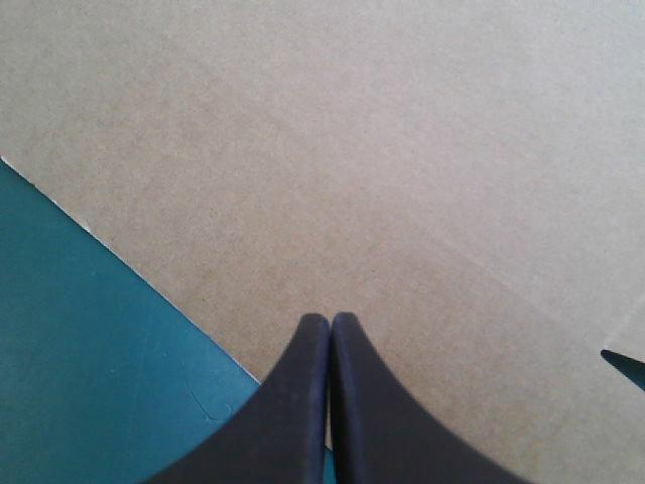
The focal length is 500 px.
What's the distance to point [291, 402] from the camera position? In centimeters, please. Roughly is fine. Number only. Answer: 8
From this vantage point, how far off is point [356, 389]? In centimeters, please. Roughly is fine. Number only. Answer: 8
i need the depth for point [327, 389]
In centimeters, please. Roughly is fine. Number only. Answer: 10
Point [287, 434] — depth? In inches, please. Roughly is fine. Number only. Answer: 3
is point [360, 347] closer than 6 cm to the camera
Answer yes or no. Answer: no
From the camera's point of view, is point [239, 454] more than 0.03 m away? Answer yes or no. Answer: yes
